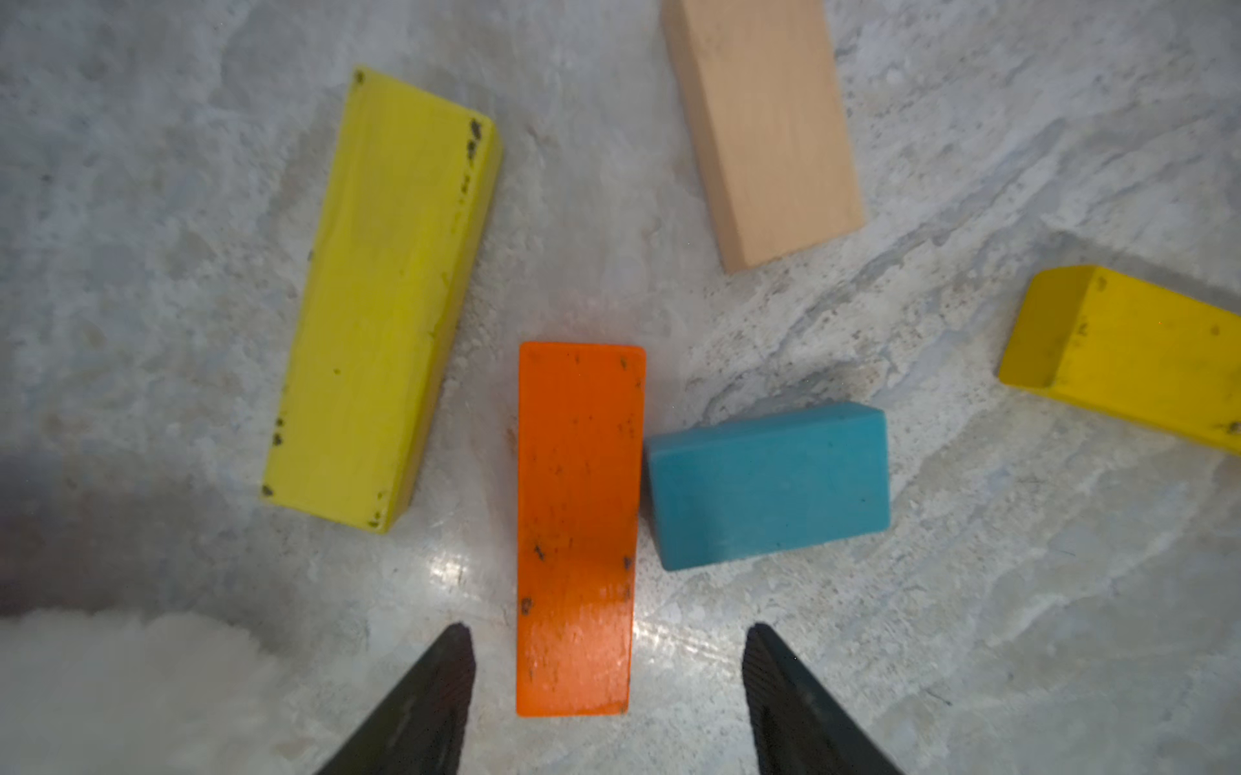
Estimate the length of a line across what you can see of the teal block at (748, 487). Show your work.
Actual size ≈ 5.8 cm
Opposite edges: (652, 505), (888, 462)
Apparent size = √((888 - 652)² + (505 - 462)²) = 240 px
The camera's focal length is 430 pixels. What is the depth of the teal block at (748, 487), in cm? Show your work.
Depth = focal length · actual size / apparent size = 430 · 5.8 / 240 = 10.4 cm
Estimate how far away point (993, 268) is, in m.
0.12
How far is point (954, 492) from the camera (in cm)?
12.4
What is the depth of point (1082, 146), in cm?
11.2
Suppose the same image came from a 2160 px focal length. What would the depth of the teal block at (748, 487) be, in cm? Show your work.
Depth = focal length · actual size / apparent size = 2160 · 5.8 / 240 = 52.2 cm
